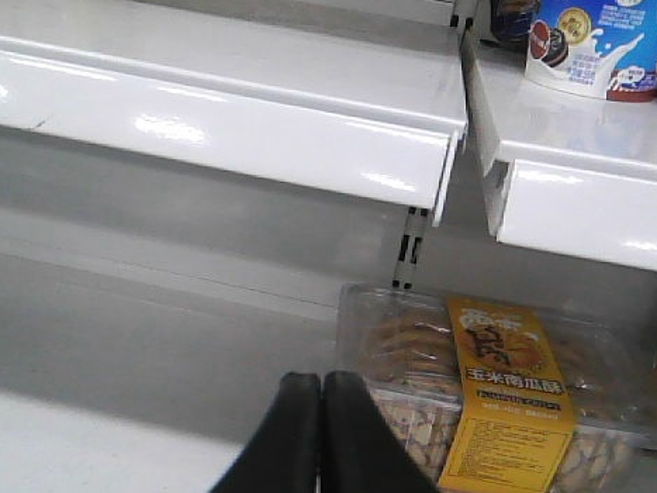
Estimate the distance that separates the surface at (x=244, y=241) and the surface at (x=197, y=228). Report lengths in metres. Number only. Answer: 0.048
Estimate the distance that separates the surface at (x=296, y=178) and the surface at (x=227, y=211). Report lengths in metres. Number only. Answer: 0.425
Estimate the distance that separates the surface at (x=301, y=319) and the surface at (x=137, y=371). Report lengths in metres. Number only. Answer: 0.177
Is the surface at (x=301, y=319) in front of the surface at (x=471, y=134), as seen from the camera? Reply YES or NO. Answer: NO
How far is the surface at (x=296, y=178) from where the picture was taken (metres)? Number only. Answer: 0.264
